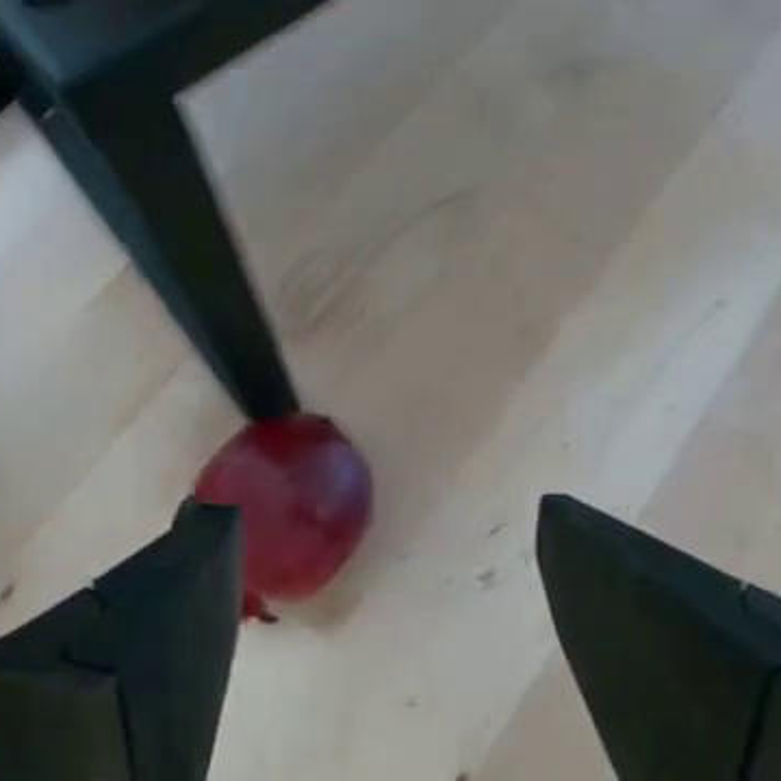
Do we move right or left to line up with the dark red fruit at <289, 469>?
left

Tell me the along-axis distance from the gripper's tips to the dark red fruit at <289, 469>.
about 6 centimetres

